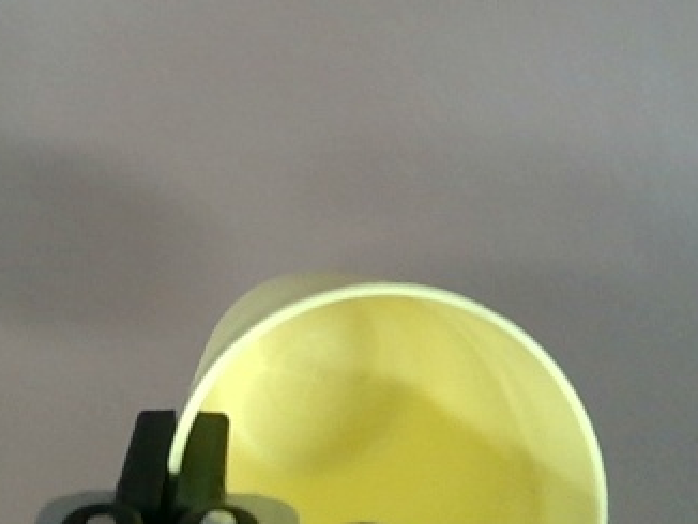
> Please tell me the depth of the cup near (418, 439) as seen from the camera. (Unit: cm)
21.3 cm.
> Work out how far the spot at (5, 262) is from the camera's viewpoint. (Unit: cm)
32.3 cm.
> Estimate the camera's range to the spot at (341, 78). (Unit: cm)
32.1 cm.
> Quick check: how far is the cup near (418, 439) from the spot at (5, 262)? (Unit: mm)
195 mm.
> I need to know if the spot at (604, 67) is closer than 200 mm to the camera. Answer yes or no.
No.
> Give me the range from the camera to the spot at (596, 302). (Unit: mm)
355 mm.
